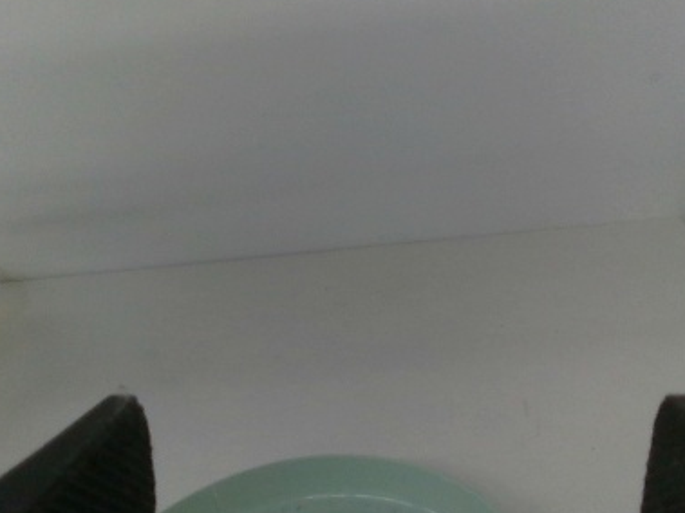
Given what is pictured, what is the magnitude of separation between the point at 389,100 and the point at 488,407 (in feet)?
0.856

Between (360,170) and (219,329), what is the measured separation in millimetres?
168

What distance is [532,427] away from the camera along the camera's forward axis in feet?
1.407

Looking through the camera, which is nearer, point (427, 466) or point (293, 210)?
point (427, 466)

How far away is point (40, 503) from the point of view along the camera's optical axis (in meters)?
0.086

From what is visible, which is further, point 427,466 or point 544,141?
point 544,141

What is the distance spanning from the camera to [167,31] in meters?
0.593

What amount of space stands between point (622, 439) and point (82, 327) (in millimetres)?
378

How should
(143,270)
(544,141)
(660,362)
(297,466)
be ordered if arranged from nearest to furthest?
(297,466) < (660,362) < (544,141) < (143,270)

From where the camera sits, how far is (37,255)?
2.210 ft

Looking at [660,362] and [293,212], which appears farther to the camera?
[293,212]

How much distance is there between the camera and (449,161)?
2.066 feet

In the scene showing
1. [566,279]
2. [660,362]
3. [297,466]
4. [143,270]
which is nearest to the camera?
[297,466]

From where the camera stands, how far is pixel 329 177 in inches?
25.12

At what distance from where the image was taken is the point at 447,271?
60.8cm

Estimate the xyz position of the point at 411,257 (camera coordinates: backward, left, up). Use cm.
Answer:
(-63.9, -5.4, -0.1)

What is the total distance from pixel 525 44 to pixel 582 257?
0.162m

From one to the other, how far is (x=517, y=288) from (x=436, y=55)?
7.06 inches

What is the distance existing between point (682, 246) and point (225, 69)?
361mm

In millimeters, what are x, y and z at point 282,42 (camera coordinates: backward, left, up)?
(-594, 43, 156)

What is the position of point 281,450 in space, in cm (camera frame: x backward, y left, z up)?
(-43.3, 3.2, -10.3)

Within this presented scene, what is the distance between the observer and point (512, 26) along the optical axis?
585mm

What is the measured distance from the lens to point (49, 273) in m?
0.680
